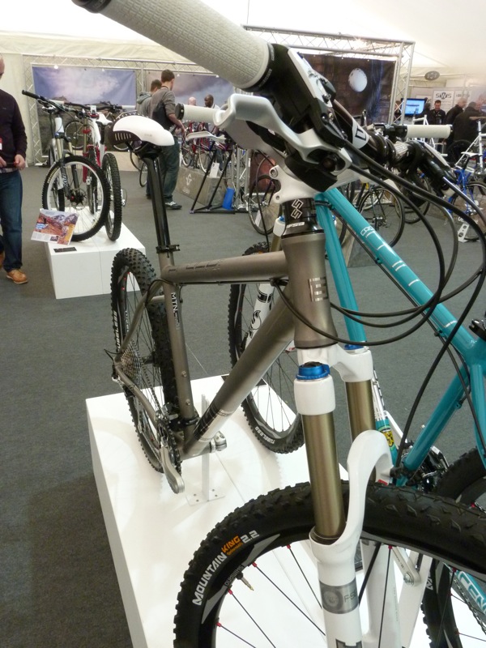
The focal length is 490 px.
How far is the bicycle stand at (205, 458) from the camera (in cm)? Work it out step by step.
Opposite edges: (205, 396), (190, 505)
Physical size ≈ 30.3 cm
Size in the image = √((205 − 190)² + (505 − 396)²) = 110 px
Distance from the camera = focal length × physical size ÷ size in the image = 490 × 30.3 ÷ 110 = 135.0 cm
